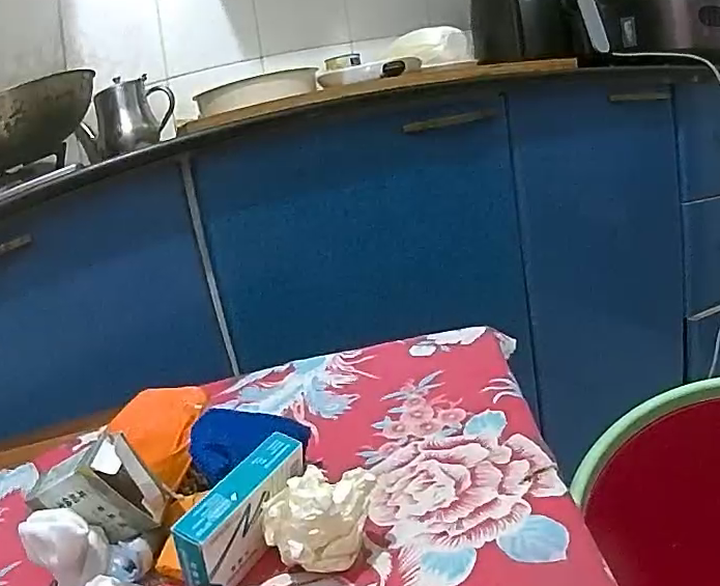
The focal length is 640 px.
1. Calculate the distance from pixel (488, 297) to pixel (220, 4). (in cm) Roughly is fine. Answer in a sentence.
They're about 83 cm apart.
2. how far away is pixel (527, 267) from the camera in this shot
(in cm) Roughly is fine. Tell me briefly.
98 cm.
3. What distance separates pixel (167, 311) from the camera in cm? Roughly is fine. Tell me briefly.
Roughly 79 cm from the viewpoint.
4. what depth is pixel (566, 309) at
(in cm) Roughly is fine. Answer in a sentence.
It's about 103 cm away.
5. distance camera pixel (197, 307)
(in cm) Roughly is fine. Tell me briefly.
Roughly 80 cm.
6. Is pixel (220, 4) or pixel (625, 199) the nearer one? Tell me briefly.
Closer: pixel (625, 199)
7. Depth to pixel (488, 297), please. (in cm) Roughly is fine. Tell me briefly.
Roughly 97 cm from the viewpoint.
